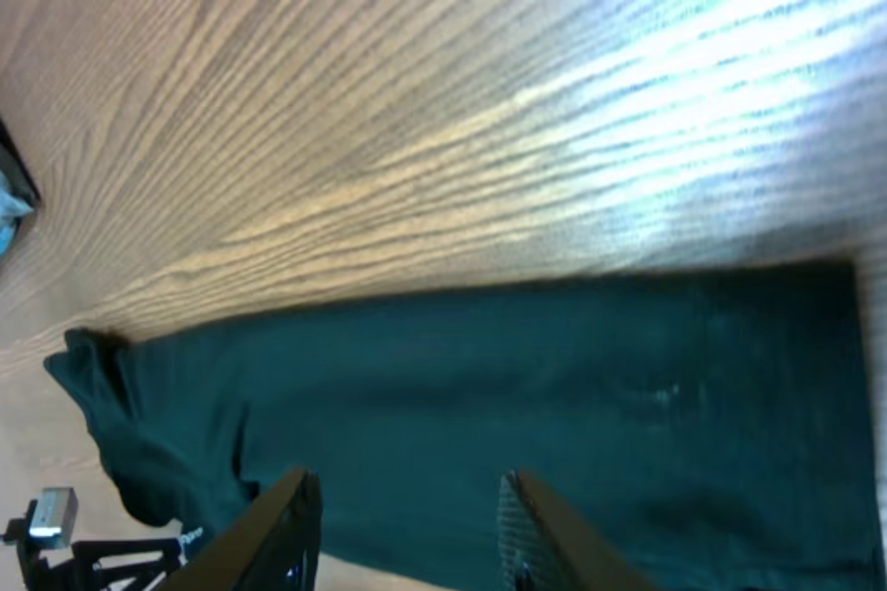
The black cloth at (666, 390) sits on which side of the fingers, left or right? Answer: Right.
How far does the hand need to go straight ahead to be even with the black cloth? Answer: ~9.2 centimetres.
